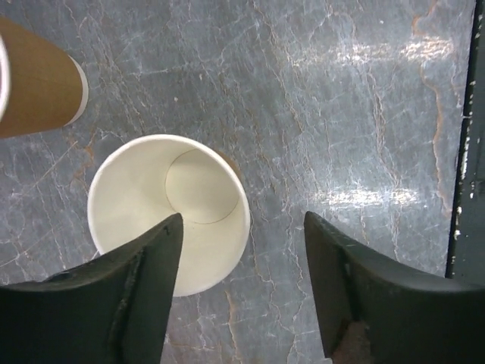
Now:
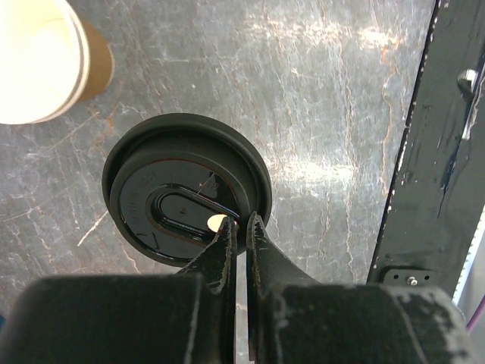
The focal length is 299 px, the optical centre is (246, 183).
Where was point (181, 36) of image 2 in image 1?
[156, 43]
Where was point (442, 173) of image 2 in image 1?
out of view
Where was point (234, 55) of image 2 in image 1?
[219, 56]
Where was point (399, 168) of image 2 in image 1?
[464, 176]
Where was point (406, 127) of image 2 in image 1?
[465, 117]
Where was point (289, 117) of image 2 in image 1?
[297, 122]
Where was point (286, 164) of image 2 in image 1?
[300, 183]
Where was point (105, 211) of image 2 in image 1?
[94, 254]
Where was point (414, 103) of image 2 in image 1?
[473, 83]
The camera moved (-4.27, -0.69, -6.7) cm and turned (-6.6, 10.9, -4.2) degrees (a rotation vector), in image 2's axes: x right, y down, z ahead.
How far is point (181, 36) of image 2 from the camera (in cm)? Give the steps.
Same point in image 1: (156, 43)
Lens distortion: small
Without the rotation = (156, 43) rotated by (6.6, -10.9, 4.2) degrees = (94, -25)
Shift in x = 94 - 181 = -87 px
Pixels from centre = 94 - 246 = -152 px
Depth = (focal length * move right - pixels from centre * move ahead) / shift = (299 * (-4.27) - (-152) * (-6.7)) / (-87) = (-1276.73 - 1018.4) / (-87) = -2295.13 / (-87) = 26.4 cm
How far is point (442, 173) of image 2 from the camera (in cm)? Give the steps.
Same point in image 1: out of view, so can't triangulate
Estimated depth: about 32.5 cm
